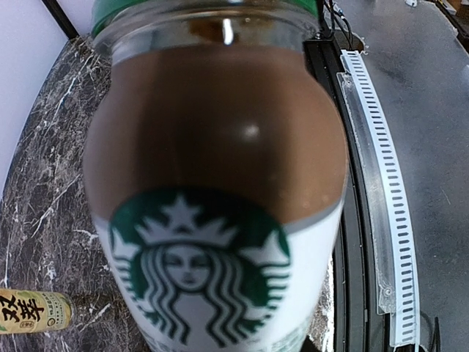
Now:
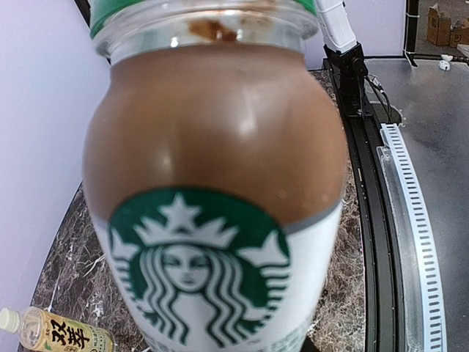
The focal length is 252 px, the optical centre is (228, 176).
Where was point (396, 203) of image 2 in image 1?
[359, 132]
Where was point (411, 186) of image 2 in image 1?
[375, 116]
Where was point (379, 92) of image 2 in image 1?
[339, 18]
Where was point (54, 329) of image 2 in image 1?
[4, 306]
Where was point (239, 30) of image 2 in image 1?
moved
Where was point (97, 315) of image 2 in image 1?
[51, 278]
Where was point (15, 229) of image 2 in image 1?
out of view
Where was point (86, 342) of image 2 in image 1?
[40, 312]
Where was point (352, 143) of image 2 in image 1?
[309, 67]
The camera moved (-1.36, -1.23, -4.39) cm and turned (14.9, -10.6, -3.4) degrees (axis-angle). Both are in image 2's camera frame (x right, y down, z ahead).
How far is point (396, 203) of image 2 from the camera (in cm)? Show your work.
Match in image 1: (359, 132)
Lens distortion: too large to triangulate
Depth ≈ 36.3 cm
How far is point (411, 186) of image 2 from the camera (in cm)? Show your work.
Match in image 1: (375, 116)
Lens distortion: too large to triangulate
Depth ≈ 37.0 cm
